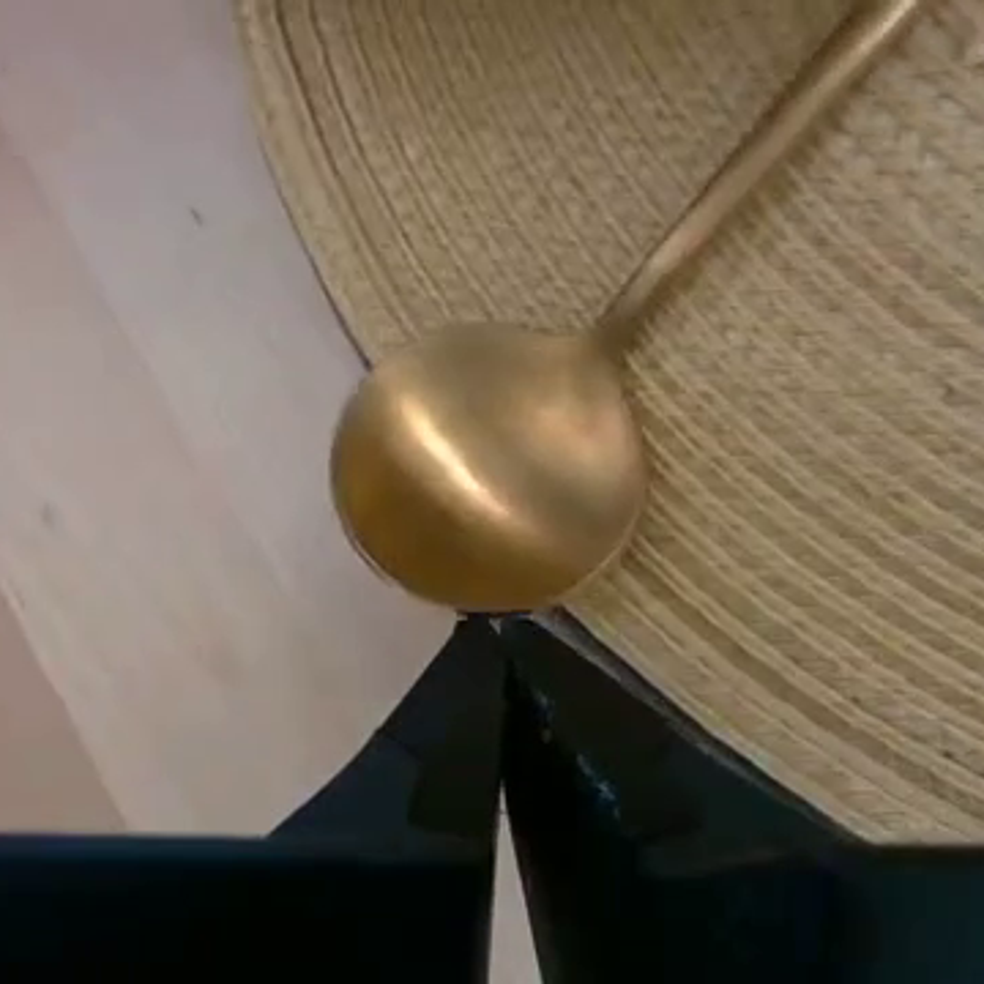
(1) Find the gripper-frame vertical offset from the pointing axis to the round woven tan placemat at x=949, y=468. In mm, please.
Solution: Up: 22 millimeters.
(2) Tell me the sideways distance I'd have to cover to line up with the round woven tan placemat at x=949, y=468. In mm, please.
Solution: Right: 56 millimeters.
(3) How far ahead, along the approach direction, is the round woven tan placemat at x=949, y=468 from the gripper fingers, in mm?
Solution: 7 millimeters.
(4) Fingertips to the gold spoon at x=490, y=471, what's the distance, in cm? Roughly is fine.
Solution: 2 centimeters.
